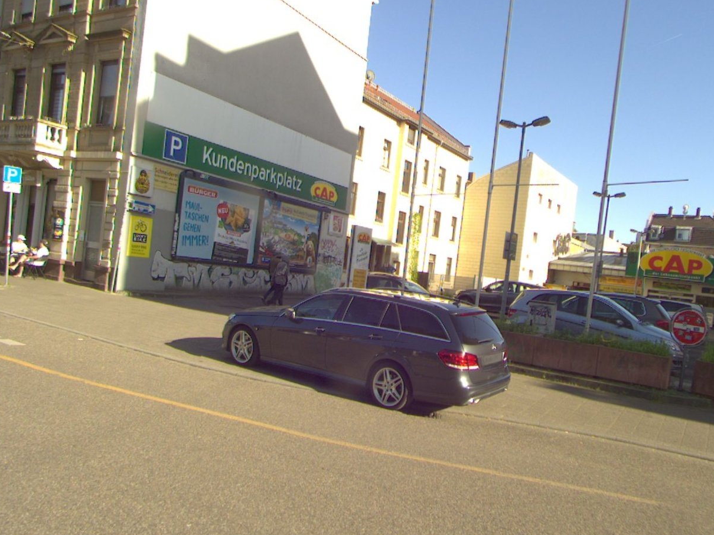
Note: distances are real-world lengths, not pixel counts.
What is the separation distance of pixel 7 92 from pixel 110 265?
8.56m

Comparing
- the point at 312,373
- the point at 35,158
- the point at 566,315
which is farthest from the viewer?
the point at 35,158

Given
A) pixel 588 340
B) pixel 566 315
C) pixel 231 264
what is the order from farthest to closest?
pixel 231 264 → pixel 566 315 → pixel 588 340

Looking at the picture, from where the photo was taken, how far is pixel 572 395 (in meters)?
9.60

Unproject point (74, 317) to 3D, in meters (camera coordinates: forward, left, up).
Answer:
(13.09, 6.15, -1.05)

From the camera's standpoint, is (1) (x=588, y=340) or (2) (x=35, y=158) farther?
(2) (x=35, y=158)

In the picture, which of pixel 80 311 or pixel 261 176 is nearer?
pixel 80 311

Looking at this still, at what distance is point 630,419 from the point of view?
27.9 ft

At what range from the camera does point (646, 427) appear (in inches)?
319

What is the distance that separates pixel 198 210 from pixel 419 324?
14081 millimetres

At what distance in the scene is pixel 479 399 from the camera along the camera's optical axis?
7.57m

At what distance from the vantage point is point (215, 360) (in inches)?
389

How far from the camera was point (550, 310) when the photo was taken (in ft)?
42.0

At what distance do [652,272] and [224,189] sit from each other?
39.7 m

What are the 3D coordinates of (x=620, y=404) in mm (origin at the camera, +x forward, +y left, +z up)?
(9347, -4376, -2187)

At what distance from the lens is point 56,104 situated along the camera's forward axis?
20870mm

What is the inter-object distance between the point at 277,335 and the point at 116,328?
15.4 ft

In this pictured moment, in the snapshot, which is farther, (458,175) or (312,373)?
(458,175)

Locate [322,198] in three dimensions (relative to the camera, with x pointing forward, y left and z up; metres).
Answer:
(26.08, 1.47, 2.93)

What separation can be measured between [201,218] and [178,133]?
2.82 m

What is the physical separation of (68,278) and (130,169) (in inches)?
167

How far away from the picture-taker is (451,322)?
7675 mm

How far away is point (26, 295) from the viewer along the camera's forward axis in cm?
1561
